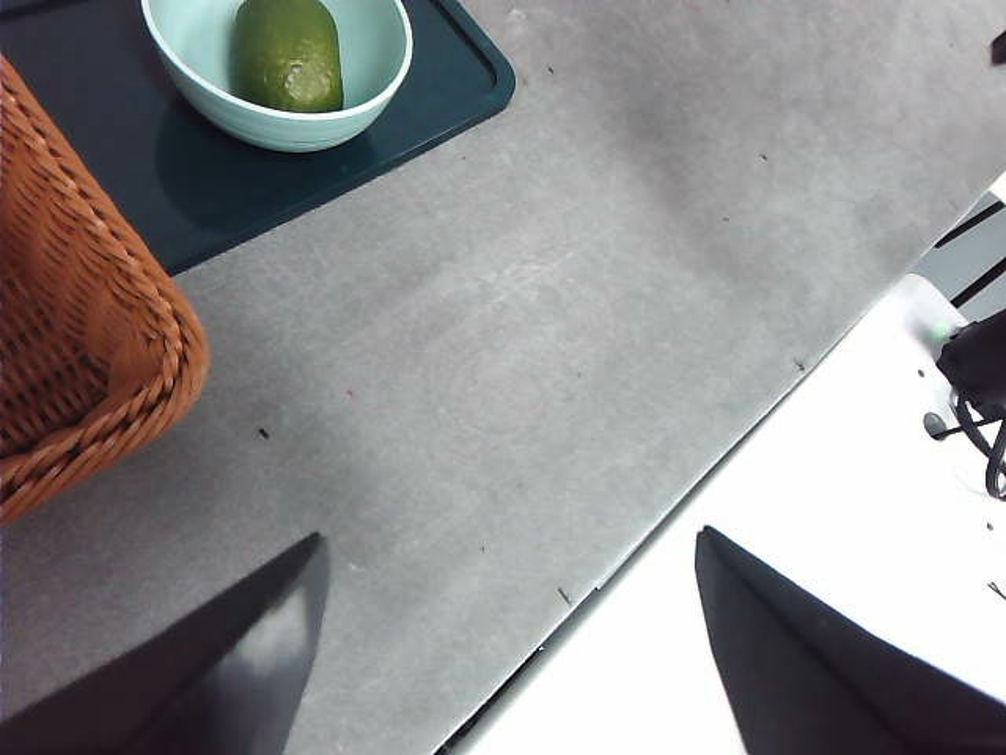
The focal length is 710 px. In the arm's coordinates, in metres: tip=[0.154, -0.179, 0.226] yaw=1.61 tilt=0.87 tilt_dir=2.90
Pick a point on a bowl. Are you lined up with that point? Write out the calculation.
Bowl: at (190, 30)
Where the gripper would land, going straight down: (365, 661)
Offset right in the picture ≈ -0.117 m
Offset up in the picture ≈ 0.284 m
Picture right, in the arm's axes = (cos(yaw), sin(yaw)) = (cos(1.61), sin(1.61)) = (-0.039, 0.999)
Picture up, in the arm's axes = (-sin(yaw), cos(yaw)) = (-0.999, -0.039)
Move = offset right · picture right + offset up · picture up = -0.117 · (-0.039, 0.999) + 0.284 · (-0.999, -0.039) = (-0.279, -0.128) m
Target = tip + move = (0.154, -0.179) + (-0.279, -0.128) = (-0.125, -0.307) m
Length of the move = √((-0.279)² + (-0.128)²) = 0.307 m
Lined up (within 0.02 m)? 0.307 ≥ 0.02, so no
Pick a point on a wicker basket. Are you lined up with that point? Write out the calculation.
Wicker basket: at (102, 342)
Where the gripper would land, going straight down: (365, 661)
Offset right in the picture ≈ -0.120 m
Offset up in the picture ≈ 0.115 m
Picture right, in the arm's axes = (cos(yaw), sin(yaw)) = (cos(1.61), sin(1.61)) = (-0.039, 0.999)
Picture up, in the arm's axes = (-sin(yaw), cos(yaw)) = (-0.999, -0.039)
Move = offset right · picture right + offset up · picture up = -0.120 · (-0.039, 0.999) + 0.115 · (-0.999, -0.039) = (-0.110, -0.124) m
Target = tip + move = (0.154, -0.179) + (-0.110, -0.124) = (0.044, -0.303) m
Length of the move = √((-0.110)² + (-0.124)²) = 0.166 m
Lined up (within 0.02 m)? 0.166 ≥ 0.02, so no
